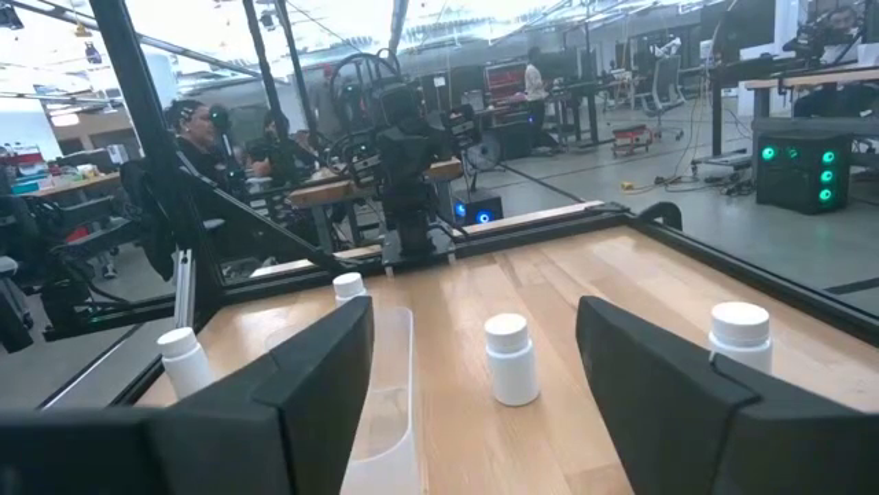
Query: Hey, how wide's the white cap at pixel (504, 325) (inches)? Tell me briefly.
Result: The breadth of the white cap at pixel (504, 325) is about 1.4 inches.
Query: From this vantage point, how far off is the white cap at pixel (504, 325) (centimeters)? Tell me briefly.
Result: From the viewpoint of this photo, the white cap at pixel (504, 325) is 38.0 centimeters away.
